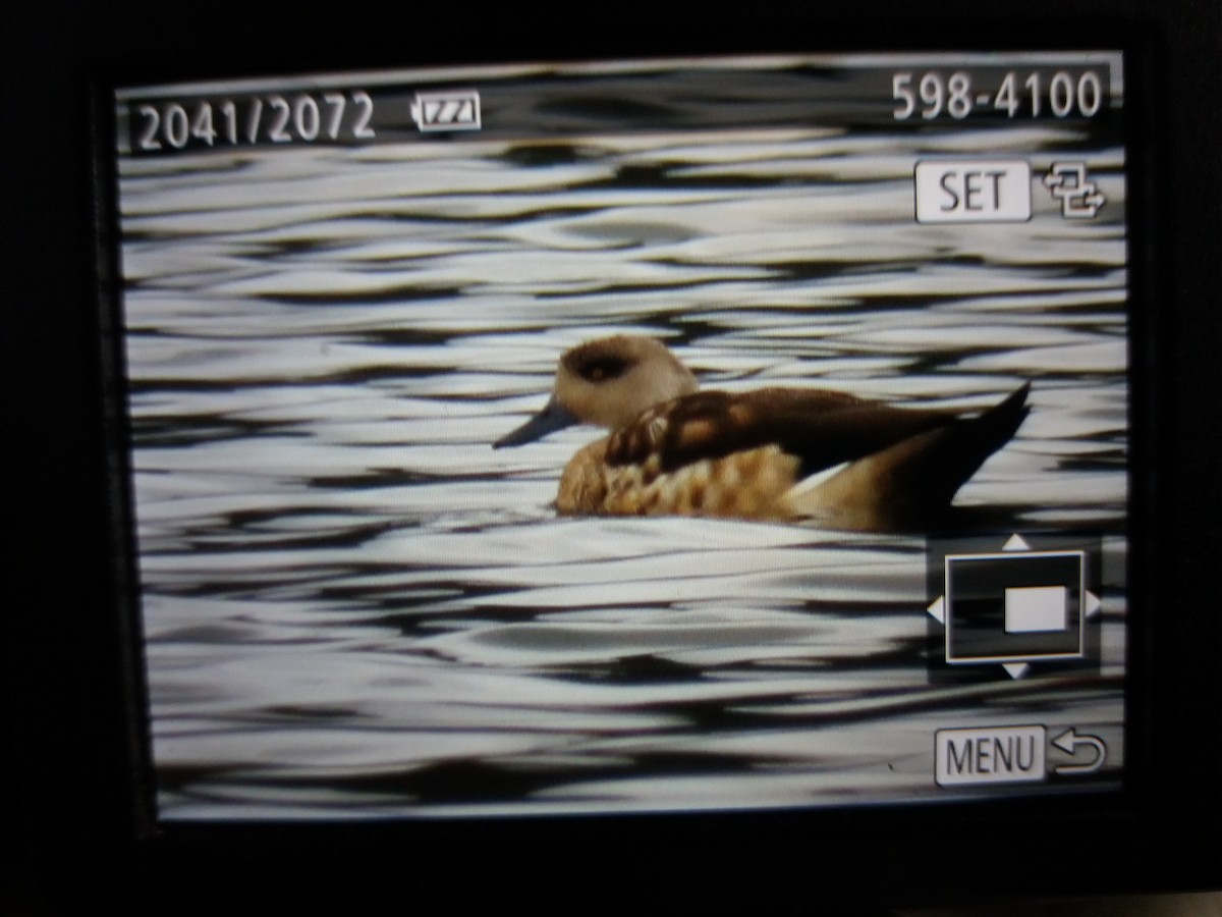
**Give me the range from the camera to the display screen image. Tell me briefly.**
It's roughly 6.4cm from the lens.

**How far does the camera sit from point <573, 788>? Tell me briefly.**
Close to 6.5cm.

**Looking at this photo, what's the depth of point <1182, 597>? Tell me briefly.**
Roughly 6.4cm.

